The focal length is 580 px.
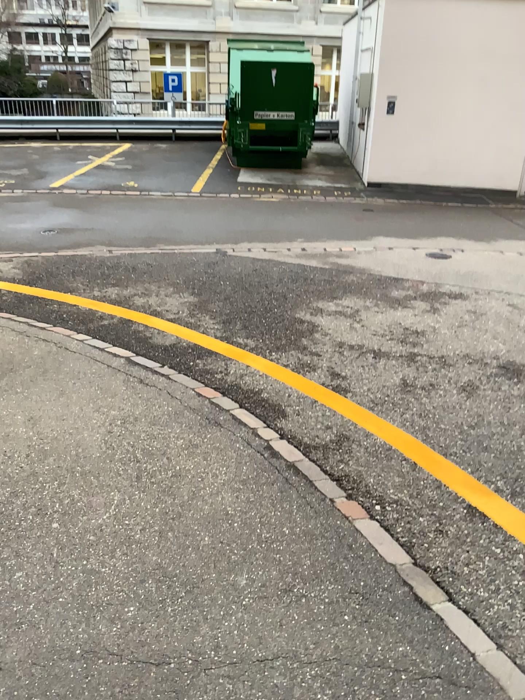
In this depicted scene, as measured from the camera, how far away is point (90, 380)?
3537mm

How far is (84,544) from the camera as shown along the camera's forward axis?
2254 millimetres

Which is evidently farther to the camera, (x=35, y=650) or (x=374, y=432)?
(x=374, y=432)

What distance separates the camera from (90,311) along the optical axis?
15.2ft

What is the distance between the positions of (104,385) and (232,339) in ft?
3.72

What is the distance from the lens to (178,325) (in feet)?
14.7

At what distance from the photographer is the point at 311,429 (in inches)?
124

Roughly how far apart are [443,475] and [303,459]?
67cm

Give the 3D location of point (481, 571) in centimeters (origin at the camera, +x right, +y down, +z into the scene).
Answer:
(83, 87, 221)

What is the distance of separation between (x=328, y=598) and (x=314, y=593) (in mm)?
52

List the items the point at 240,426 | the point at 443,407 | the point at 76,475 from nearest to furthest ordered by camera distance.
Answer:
1. the point at 76,475
2. the point at 240,426
3. the point at 443,407

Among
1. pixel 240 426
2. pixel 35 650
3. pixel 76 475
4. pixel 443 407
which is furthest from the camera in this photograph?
pixel 443 407

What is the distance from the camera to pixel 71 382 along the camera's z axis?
350 cm

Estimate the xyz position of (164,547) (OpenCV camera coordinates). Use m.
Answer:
(-0.38, 0.79, 2.25)

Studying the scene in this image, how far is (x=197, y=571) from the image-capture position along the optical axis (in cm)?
214

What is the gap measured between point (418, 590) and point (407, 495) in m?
0.59

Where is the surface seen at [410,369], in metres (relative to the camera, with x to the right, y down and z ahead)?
(0.99, 0.18, 3.89)

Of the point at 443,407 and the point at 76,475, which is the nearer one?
the point at 76,475

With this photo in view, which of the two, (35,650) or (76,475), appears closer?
(35,650)

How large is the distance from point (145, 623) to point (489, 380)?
2692 millimetres

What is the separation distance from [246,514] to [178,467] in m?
0.46

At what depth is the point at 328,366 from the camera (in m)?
3.90

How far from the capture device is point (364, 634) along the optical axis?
6.25 ft
